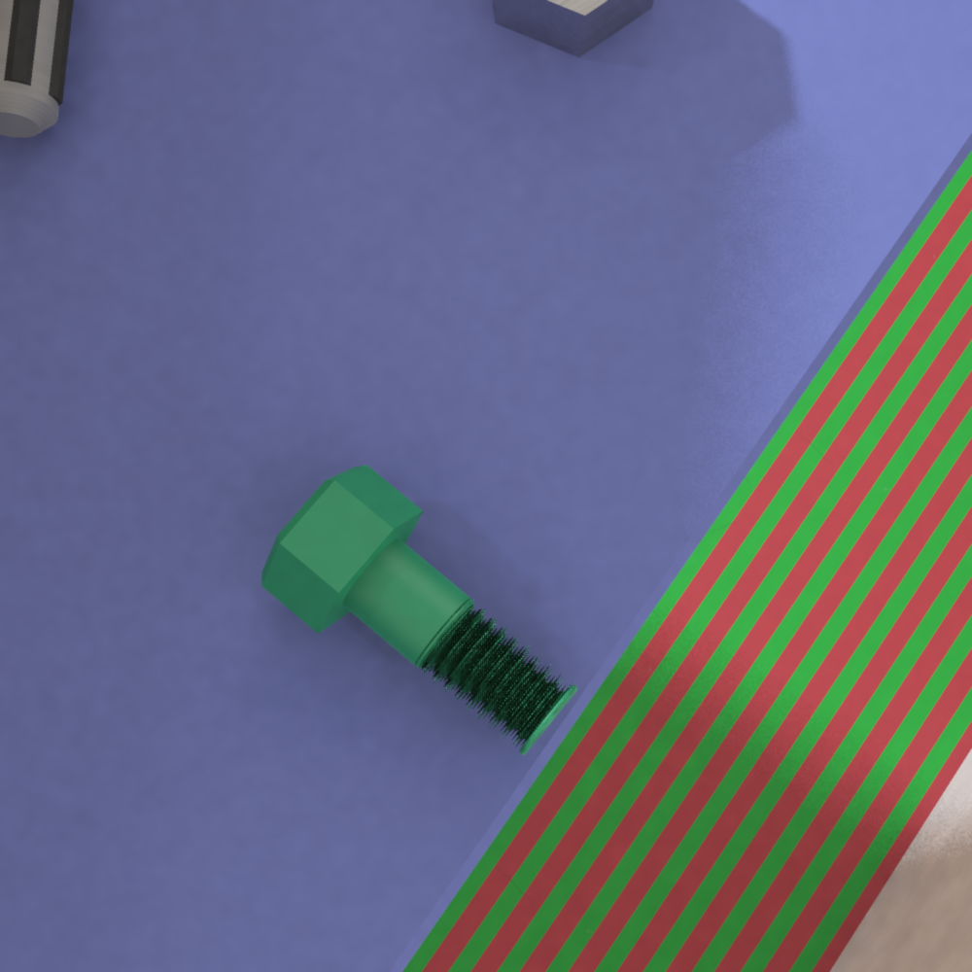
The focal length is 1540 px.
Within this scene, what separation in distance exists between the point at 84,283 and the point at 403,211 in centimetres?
6.4

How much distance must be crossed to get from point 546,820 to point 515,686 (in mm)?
665

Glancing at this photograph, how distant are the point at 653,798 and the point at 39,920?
0.672 metres

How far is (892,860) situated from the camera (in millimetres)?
906

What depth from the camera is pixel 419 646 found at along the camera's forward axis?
0.873 ft

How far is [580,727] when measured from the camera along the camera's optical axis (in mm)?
921

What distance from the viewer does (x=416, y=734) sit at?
28.1 cm

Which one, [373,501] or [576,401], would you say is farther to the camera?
[576,401]

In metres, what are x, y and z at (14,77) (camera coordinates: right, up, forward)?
(-0.088, 0.076, 0.288)

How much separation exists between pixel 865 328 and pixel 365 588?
30.04 inches

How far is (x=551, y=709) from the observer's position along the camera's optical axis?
0.264m

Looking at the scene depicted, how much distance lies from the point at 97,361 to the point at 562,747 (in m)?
0.659

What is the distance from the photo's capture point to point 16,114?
29.1 centimetres

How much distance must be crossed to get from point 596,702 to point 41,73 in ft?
2.239

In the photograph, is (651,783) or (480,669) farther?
(651,783)

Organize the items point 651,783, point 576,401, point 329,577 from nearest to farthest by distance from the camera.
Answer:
1. point 329,577
2. point 576,401
3. point 651,783

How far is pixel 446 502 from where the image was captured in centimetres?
29.0

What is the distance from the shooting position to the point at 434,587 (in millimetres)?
268

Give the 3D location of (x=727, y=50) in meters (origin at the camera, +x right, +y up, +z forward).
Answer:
(0.049, 0.088, 0.310)

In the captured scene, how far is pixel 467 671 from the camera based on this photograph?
0.268 meters

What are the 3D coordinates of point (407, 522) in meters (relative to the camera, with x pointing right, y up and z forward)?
(-0.014, -0.006, 0.271)

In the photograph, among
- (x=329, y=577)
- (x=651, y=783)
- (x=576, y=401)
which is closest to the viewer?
(x=329, y=577)
